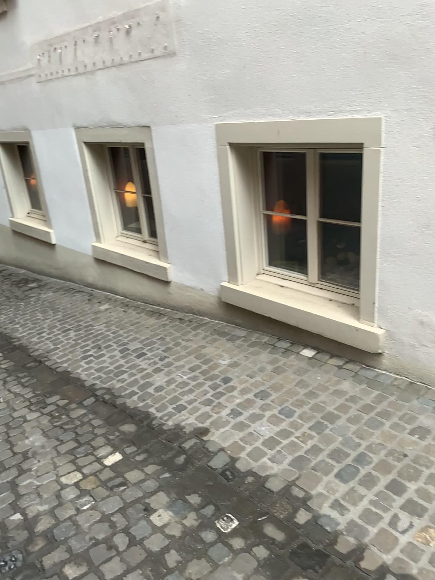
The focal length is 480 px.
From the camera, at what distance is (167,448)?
249 centimetres

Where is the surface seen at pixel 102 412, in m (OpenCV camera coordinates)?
(-0.69, 0.78, 2.93)

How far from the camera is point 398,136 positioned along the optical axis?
239cm

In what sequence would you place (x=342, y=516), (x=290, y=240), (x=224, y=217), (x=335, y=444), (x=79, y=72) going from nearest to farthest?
(x=342, y=516), (x=335, y=444), (x=224, y=217), (x=290, y=240), (x=79, y=72)

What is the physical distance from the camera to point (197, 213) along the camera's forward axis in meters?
3.86

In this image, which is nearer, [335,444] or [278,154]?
[335,444]

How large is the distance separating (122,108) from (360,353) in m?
2.84

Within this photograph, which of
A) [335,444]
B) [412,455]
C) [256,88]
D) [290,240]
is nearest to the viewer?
[412,455]

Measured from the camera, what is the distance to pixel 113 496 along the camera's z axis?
219 centimetres

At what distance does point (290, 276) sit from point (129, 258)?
191cm

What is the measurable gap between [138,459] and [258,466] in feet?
1.99

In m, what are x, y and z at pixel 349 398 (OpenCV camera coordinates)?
(0.73, 0.64, 2.68)

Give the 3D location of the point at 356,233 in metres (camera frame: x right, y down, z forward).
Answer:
(0.99, -0.36, 3.45)

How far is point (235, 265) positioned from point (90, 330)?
1530mm

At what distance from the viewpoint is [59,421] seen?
2.89m

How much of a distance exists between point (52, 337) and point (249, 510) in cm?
281

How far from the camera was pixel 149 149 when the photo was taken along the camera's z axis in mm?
4133

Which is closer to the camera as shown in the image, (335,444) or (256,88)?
(335,444)

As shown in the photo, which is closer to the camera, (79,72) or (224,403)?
(224,403)

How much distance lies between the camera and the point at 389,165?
2469 millimetres

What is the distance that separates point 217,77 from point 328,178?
3.42ft

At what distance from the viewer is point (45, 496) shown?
2.23 meters

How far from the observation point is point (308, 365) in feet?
10.1
